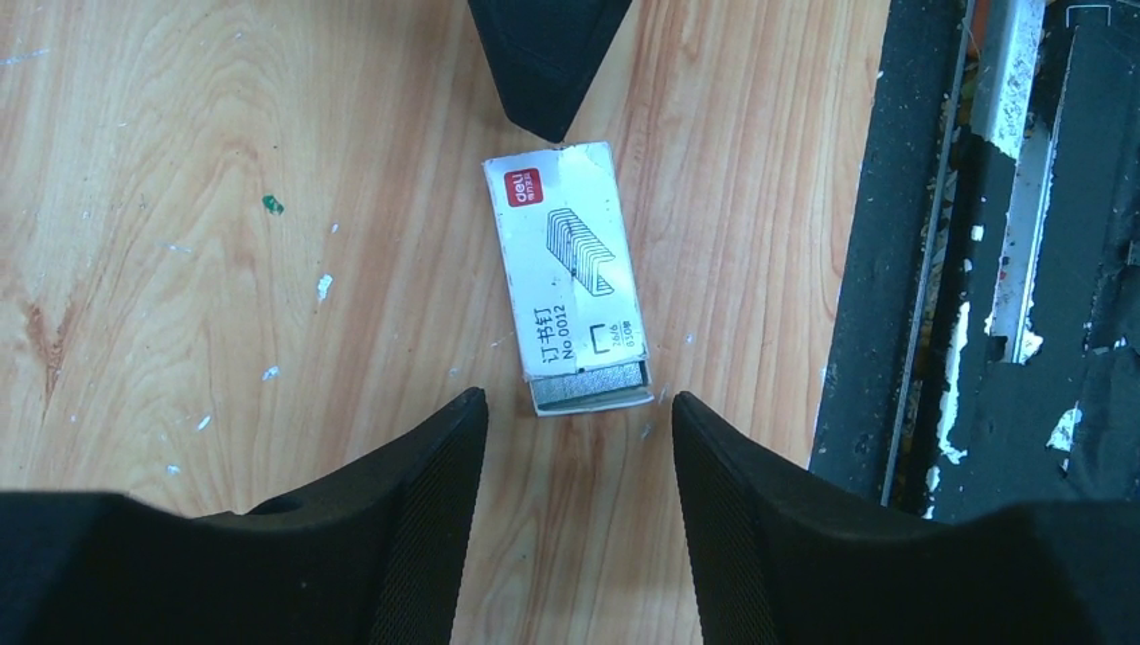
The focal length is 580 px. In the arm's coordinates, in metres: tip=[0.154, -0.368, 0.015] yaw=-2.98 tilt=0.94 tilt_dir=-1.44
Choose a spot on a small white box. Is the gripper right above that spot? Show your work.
Small white box: at (584, 348)
Spot straight below the gripper: (577, 400)
Error right in the picture ≈ 0.000 m
Error up in the picture ≈ 0.013 m
Picture right, in the arm's axes = (cos(yaw), sin(yaw)) = (cos(-2.98), sin(-2.98)) = (-0.987, -0.161)
Picture up, in the arm's axes = (-sin(yaw), cos(yaw)) = (0.161, -0.987)
Move = error right × picture right + error up × picture up = 0.000 × (-0.987, -0.161) + 0.013 × (0.161, -0.987) = (0.002, -0.013) m
Target = tip + move = (0.154, -0.368) + (0.002, -0.013) = (0.156, -0.381) m
Length of the move = √(0.002² + (-0.013)²) = 0.013 m
Lined up (within 0.02 m)? 0.013 < 0.02, so yes
